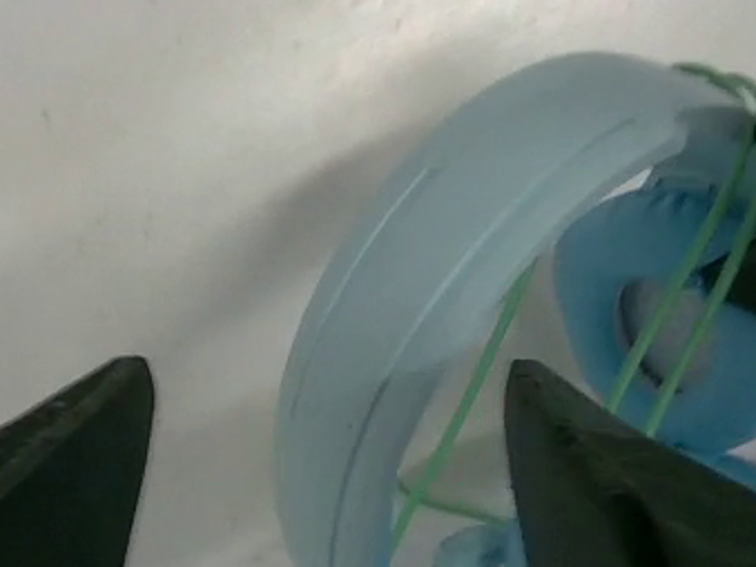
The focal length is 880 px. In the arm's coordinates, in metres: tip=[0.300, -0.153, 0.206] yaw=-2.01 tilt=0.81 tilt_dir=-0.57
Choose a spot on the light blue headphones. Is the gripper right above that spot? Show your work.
Light blue headphones: pixel (514, 177)
Going straight down, the gripper lands at: (306, 340)
Offset right in the image ≈ 0.042 m
Offset up in the image ≈ 0.035 m
Image right, in the arm's axes = (cos(yaw), sin(yaw)) = (cos(-2.01), sin(-2.01)) = (-0.425, -0.905)
Image up, in the arm's axes = (-sin(yaw), cos(yaw)) = (0.905, -0.425)
Move = offset right · image right + offset up · image up = 0.042 · (-0.425, -0.905) + 0.035 · (0.905, -0.425) = (0.014, -0.053) m
Target = tip + move = (0.300, -0.153) + (0.014, -0.053) = (0.314, -0.206) m
Length of the move = √(0.014² + (-0.053)²) = 0.055 m
Lined up (within 0.02 m)? 0.055 ≥ 0.02, so no
